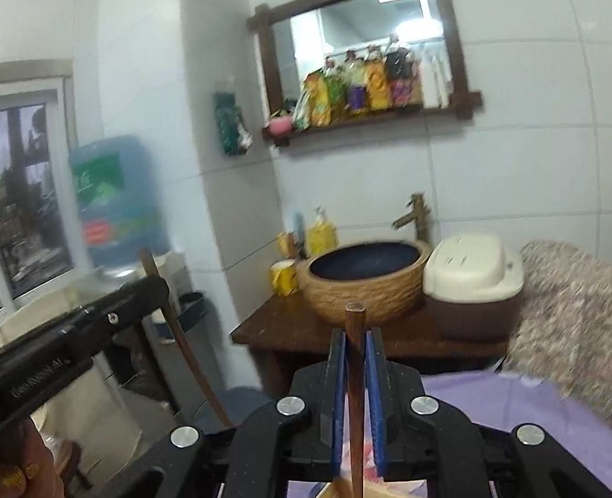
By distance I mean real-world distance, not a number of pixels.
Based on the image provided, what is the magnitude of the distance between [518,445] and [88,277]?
124.3 centimetres

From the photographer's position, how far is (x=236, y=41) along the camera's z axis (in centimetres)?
108.4

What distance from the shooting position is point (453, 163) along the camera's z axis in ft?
3.368

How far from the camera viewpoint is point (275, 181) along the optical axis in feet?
4.333

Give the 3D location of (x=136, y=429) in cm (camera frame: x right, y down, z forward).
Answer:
(-71.5, 71.6, 113.3)

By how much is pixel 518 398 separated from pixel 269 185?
108.1cm

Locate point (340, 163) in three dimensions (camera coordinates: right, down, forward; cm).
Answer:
(12.0, -30.4, 119.1)

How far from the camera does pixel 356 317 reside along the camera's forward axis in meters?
0.119

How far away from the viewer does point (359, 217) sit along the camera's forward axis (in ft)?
4.019

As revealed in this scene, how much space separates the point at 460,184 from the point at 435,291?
1.655 ft

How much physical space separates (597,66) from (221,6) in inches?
51.55

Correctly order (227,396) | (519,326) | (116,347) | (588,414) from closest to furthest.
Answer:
(588,414) < (519,326) < (116,347) < (227,396)

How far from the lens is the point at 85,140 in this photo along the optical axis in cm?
104.9

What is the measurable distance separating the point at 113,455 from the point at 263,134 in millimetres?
1357

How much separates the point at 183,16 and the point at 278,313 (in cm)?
100.0

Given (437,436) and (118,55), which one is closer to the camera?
(437,436)

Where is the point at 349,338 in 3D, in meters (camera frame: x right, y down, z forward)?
(0.015, 0.032, 0.120)

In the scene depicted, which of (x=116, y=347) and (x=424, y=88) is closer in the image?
(x=424, y=88)

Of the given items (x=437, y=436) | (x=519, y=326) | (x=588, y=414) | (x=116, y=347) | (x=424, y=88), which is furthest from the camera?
(x=116, y=347)

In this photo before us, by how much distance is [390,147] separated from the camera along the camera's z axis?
1.099 m

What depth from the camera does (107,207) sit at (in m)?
0.878

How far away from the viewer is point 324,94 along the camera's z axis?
1046mm

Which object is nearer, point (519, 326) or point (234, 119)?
point (519, 326)
